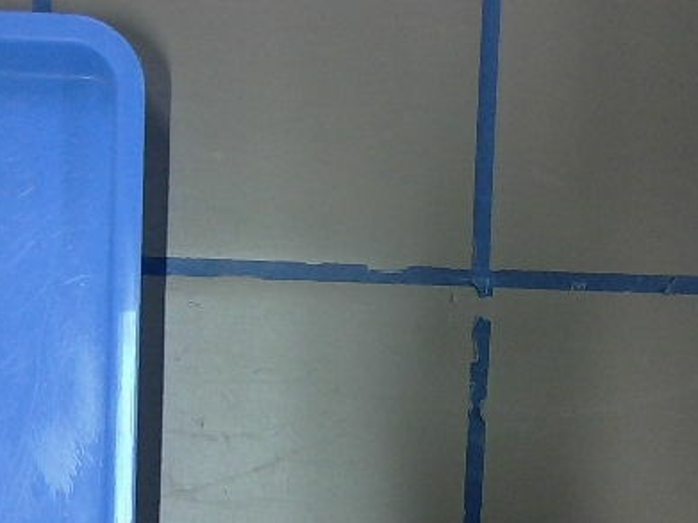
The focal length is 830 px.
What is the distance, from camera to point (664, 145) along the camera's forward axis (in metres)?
0.452

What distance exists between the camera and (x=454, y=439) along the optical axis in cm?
45.2

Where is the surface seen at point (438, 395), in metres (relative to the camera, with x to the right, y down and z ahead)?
(0.049, 0.074, 0.452)

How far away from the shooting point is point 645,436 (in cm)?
45.2

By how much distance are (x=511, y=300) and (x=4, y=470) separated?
0.294 metres

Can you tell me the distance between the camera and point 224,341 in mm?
453

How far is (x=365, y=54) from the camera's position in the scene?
0.452 m

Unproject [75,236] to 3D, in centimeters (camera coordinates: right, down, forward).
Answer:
(-14.7, -1.3, 45.2)

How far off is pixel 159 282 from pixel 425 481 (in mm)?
182

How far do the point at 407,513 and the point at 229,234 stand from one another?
0.183 m

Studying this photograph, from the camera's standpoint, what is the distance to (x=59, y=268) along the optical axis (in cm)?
45.2

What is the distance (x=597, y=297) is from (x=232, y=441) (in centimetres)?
21.6

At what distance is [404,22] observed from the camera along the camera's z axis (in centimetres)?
45.2

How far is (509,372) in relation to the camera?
1.484ft

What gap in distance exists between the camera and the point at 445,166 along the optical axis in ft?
1.484

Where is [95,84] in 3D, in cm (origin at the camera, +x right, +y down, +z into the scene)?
(-13.4, -9.3, 44.8)

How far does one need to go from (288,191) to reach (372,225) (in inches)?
1.93

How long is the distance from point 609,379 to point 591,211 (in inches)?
3.66
